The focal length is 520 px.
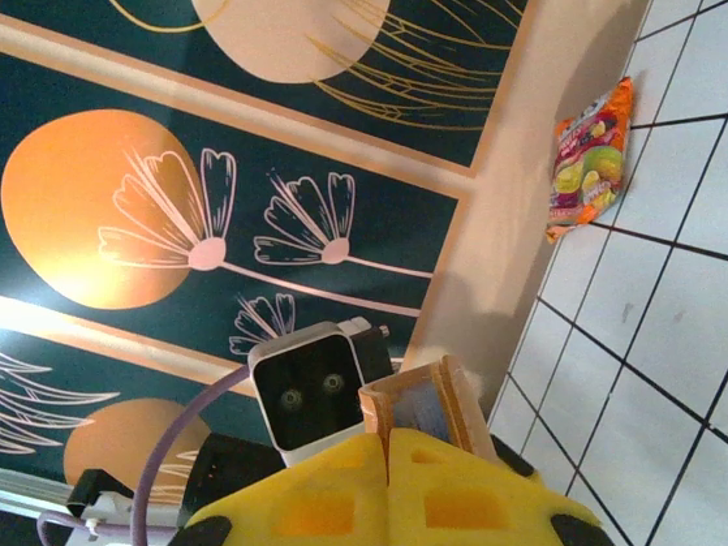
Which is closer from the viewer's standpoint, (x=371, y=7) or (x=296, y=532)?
(x=296, y=532)

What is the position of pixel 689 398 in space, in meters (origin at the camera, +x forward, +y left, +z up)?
(0.326, -0.211, -0.081)

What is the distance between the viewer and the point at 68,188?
0.667 m

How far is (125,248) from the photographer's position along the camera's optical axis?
0.683 meters

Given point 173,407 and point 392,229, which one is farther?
point 173,407

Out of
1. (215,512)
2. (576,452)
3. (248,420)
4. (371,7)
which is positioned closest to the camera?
(215,512)

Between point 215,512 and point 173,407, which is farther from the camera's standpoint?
point 173,407

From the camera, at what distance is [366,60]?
0.635 metres

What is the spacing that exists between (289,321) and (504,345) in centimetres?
29.7

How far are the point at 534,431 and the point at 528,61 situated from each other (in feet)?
1.448

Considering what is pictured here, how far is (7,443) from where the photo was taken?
75.3 centimetres

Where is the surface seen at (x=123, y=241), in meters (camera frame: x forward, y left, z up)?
(0.682, 0.317, 0.041)

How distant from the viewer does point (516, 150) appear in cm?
65.5

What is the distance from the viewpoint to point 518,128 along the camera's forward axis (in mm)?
649

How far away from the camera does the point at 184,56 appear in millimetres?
633

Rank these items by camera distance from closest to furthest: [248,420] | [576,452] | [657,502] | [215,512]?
[215,512] < [657,502] < [576,452] < [248,420]

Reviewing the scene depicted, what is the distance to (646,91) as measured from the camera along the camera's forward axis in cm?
49.1

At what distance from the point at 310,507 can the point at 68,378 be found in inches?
30.72

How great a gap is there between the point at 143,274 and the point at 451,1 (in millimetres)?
525

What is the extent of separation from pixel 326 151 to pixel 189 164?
176mm

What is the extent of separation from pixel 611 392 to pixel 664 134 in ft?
0.748

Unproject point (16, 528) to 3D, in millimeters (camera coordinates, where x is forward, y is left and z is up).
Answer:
(794, 533, -391)

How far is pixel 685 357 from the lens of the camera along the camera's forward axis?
0.340 metres
